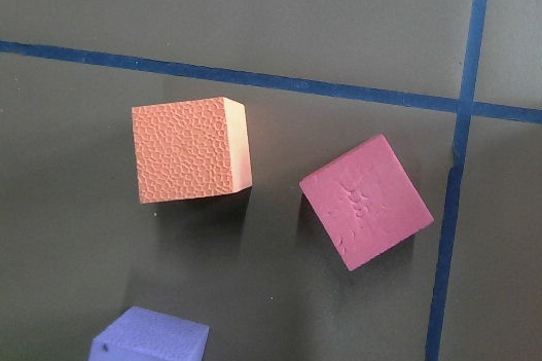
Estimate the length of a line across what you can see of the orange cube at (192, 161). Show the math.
True size ≈ 6.0 cm
Edge pixels: (186, 101), (196, 198)
Size in the image = √((196 - 186)² + (198 - 101)²) = 98 px
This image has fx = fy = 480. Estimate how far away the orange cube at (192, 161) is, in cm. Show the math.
Depth = focal length · true size / size in the image = 480 · 6.0 / 98 = 29.4 cm
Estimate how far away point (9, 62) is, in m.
0.364
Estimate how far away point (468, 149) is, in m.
0.342
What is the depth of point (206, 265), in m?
0.351
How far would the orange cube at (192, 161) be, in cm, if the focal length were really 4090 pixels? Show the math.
Depth = focal length · true size / size in the image = 4090 · 6.0 / 98 = 250.4 cm
